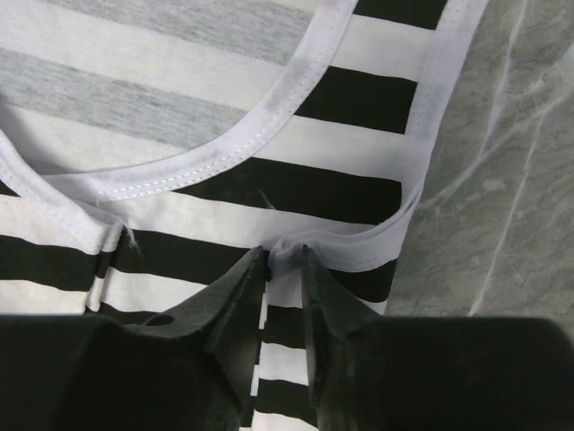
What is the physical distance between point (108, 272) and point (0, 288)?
46 mm

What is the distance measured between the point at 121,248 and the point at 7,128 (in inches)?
2.46

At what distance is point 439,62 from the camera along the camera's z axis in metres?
0.131

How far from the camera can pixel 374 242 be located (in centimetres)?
14.6

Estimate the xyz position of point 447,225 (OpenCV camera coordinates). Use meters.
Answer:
(0.065, 0.005, 0.150)

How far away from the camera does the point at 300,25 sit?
127 mm

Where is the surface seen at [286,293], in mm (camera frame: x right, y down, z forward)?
(-3, 35, 155)

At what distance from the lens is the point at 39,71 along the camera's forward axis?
12.9 cm

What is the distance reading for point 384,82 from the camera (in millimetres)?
133

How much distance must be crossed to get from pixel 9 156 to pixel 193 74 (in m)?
0.075

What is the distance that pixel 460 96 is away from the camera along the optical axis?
135mm

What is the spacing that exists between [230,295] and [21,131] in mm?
113

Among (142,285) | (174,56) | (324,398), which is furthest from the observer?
(142,285)

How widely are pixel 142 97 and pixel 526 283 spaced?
181mm

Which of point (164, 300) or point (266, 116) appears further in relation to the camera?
point (164, 300)

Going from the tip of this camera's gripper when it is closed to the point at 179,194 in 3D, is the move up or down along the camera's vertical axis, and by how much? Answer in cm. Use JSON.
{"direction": "up", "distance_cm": 2.6}

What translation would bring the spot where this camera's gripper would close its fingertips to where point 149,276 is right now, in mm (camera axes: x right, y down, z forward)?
(-57, 8, 2)

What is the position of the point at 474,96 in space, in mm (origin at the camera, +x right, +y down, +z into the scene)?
(70, -45, 135)

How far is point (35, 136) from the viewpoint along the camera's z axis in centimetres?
13.6

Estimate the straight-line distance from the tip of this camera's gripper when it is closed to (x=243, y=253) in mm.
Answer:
16

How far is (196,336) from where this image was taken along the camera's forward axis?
0.200ft

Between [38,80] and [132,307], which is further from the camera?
[132,307]

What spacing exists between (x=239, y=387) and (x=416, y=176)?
3.98 inches

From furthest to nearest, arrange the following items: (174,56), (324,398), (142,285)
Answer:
(142,285), (174,56), (324,398)

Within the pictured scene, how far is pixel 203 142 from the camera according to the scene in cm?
13.8

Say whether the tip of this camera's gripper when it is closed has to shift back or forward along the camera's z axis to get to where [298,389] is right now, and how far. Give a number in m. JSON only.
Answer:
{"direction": "forward", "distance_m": 0.020}

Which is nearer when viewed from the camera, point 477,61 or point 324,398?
point 324,398
